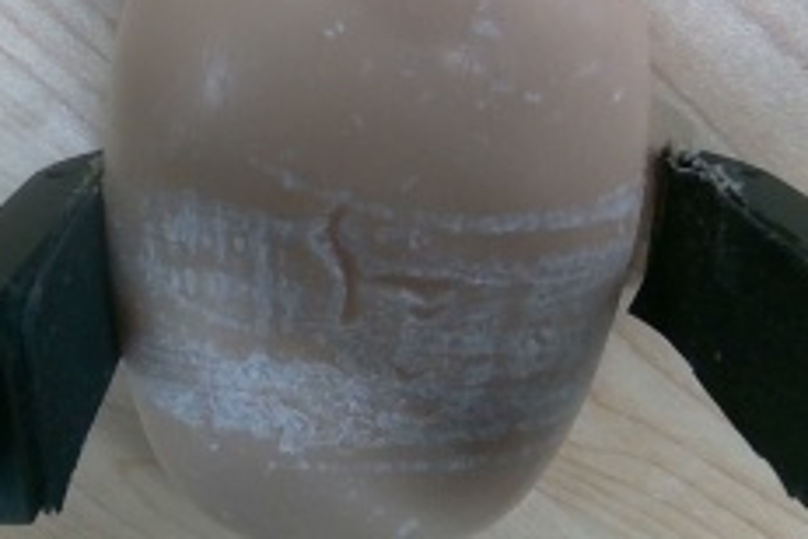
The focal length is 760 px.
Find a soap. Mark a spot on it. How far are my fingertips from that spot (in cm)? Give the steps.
Where the fingertips would meet: at (412, 218), depth: about 11.2 cm
Soap: at (376, 145), depth: about 6.8 cm
Forward = object depth - fingertip depth = 6.8 - 11.2 = -4.4 cm
Right of the fingertips: about -0.7 cm
Down from the fingertips: about -0.9 cm
Straight-line distance = sqrt(forward^2 + right^2 + down^2) = sqrt((-4.4)^2 + (-0.7)^2 + (-0.9)^2) = 4.5 cm
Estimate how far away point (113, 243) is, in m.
0.081
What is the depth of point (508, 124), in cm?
6.9
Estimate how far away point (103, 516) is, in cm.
13.3
